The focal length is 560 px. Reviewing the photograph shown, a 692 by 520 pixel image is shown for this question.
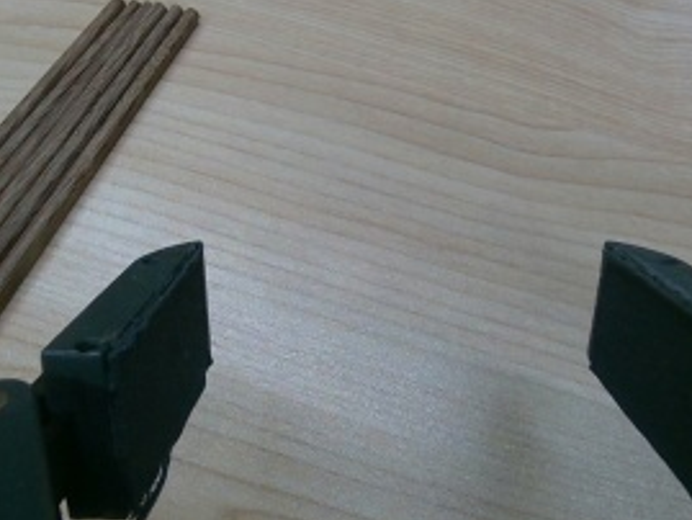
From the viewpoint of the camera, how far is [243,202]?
0.157m

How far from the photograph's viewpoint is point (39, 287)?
0.147 m

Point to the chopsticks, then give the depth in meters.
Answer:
(3, 202), 0.154 meters

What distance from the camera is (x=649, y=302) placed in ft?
0.261

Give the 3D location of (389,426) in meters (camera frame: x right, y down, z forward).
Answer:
(0.010, 0.038, 0.129)

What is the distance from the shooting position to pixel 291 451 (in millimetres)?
127

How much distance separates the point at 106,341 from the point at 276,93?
125mm

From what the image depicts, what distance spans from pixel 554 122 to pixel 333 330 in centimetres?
9.2

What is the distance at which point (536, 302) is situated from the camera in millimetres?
141

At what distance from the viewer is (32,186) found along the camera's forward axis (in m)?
0.156

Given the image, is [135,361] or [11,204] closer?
[135,361]

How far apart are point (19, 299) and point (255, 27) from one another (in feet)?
0.370

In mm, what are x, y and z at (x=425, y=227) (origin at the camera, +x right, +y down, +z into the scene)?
(22, -9, 151)

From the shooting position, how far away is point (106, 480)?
6.8 cm

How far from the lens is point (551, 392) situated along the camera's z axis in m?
0.131

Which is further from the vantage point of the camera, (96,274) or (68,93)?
(68,93)

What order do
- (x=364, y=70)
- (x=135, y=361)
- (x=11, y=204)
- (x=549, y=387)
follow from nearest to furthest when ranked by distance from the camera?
(x=135, y=361)
(x=549, y=387)
(x=11, y=204)
(x=364, y=70)

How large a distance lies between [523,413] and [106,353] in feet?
0.320
